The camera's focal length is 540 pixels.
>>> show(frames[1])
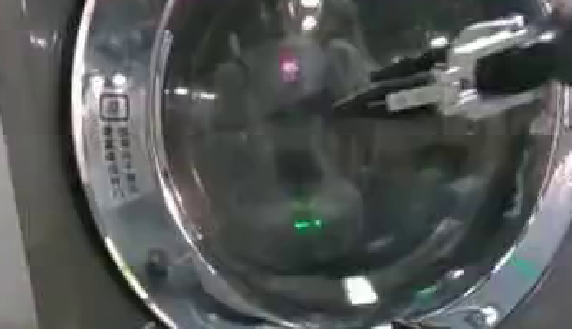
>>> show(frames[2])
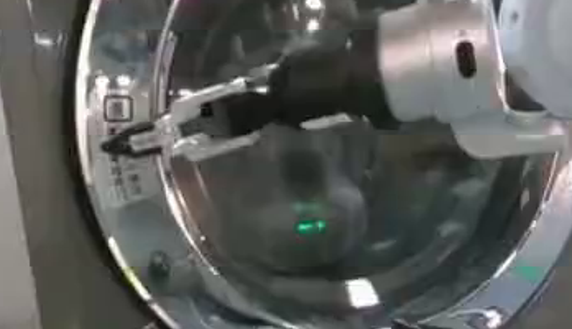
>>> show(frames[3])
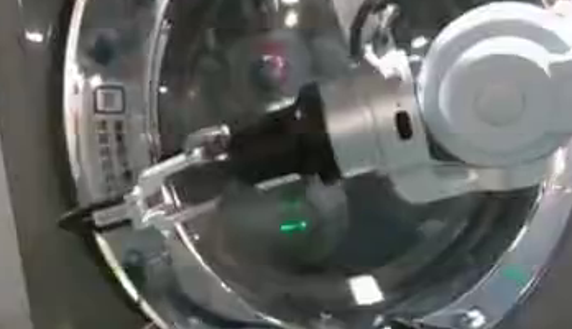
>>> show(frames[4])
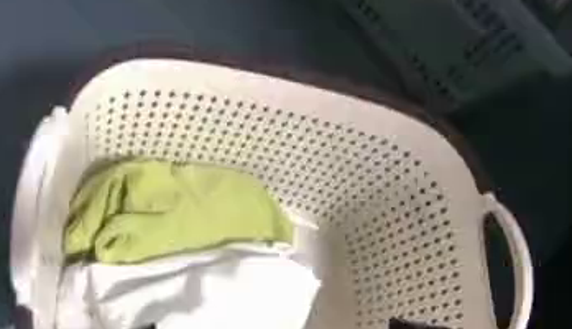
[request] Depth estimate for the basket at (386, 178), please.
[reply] 56 cm
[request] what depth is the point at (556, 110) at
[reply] 98 cm
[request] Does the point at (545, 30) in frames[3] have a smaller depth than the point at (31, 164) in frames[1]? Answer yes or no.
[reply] yes
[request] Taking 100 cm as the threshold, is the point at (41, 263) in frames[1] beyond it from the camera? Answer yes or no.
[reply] no
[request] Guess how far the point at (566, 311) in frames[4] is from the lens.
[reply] 78 cm
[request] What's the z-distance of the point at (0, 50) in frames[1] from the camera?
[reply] 58 cm
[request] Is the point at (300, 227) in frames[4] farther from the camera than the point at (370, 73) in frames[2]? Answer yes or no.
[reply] yes
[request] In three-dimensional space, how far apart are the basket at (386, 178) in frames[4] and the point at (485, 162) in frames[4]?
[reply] 36 cm
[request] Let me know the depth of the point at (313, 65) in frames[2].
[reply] 32 cm
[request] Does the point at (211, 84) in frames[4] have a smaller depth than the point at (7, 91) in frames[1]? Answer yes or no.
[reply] yes
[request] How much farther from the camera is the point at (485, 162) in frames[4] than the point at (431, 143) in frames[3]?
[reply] 53 cm
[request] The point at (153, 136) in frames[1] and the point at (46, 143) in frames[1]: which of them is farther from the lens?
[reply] the point at (46, 143) in frames[1]
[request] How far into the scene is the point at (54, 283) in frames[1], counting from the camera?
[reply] 60 cm
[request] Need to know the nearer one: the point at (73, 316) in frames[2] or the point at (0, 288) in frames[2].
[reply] the point at (73, 316) in frames[2]
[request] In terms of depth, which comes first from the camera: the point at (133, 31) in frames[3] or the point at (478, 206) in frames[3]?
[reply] the point at (133, 31) in frames[3]
